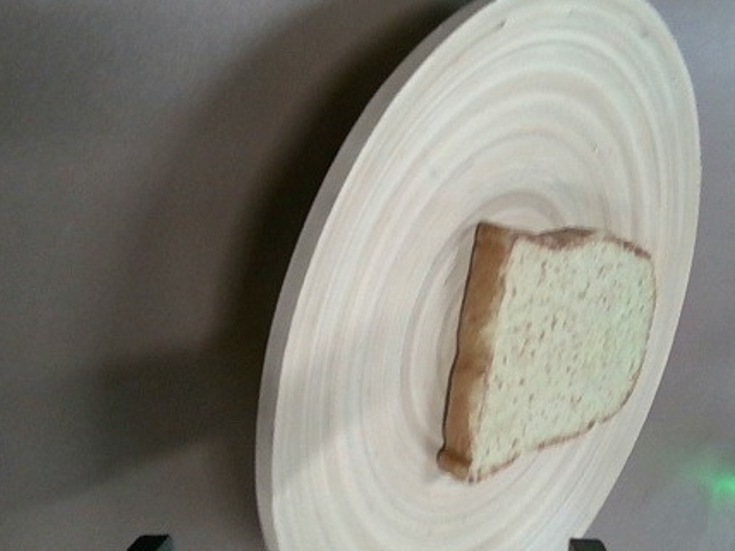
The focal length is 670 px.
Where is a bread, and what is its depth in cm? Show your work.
Location: (557, 309)
Edges: (535, 448), (570, 228)
Size in the image = √((570 - 535)² + (448 - 228)²) = 223 px
Actual size ≈ 11.1 cm
Depth = focal length × actual size / size in the image = 670 × 11.1 / 223 = 33.3 cm
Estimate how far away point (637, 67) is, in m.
0.30
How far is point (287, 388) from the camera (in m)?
0.19
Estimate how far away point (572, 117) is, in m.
0.29
